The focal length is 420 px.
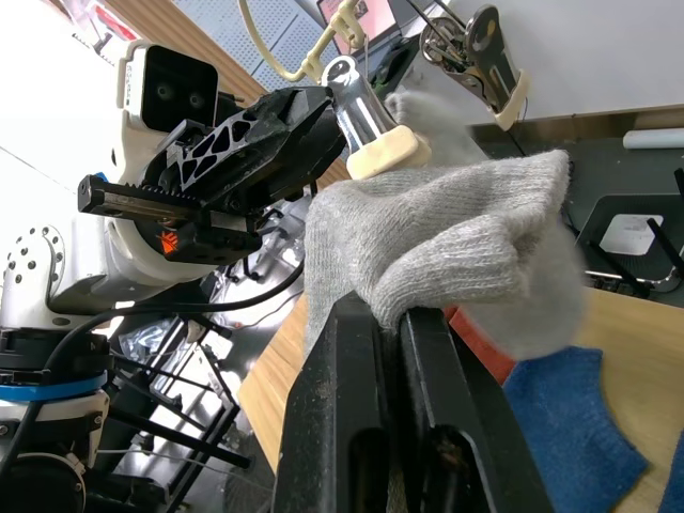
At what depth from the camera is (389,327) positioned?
0.076 metres

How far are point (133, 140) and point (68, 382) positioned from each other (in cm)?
15.2

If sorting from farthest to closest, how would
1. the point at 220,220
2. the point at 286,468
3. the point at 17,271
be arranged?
1. the point at 17,271
2. the point at 220,220
3. the point at 286,468

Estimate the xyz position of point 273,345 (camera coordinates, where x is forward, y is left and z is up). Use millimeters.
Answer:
(625, 104, -139)

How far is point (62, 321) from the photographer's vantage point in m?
0.240

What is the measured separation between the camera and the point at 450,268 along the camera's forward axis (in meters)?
0.074

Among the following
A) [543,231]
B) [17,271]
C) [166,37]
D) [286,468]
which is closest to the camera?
[286,468]

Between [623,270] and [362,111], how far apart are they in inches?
37.96

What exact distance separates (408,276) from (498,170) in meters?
0.036

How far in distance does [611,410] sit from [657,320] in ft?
0.212

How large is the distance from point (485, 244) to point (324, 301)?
50mm

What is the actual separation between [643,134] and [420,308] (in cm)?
122.5

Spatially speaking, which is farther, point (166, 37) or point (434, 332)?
point (166, 37)

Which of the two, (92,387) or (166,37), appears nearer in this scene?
(92,387)

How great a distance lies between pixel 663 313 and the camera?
0.260 meters

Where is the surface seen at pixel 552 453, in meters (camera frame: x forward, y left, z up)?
(0.259, -0.131, -0.126)

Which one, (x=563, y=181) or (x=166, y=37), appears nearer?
(x=563, y=181)

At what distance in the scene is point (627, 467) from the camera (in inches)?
8.96

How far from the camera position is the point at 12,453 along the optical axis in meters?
0.217

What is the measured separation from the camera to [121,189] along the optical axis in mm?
143

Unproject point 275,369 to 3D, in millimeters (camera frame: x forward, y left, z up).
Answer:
(581, 94, -162)

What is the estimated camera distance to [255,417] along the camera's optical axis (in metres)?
0.537

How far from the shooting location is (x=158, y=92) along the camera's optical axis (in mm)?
188
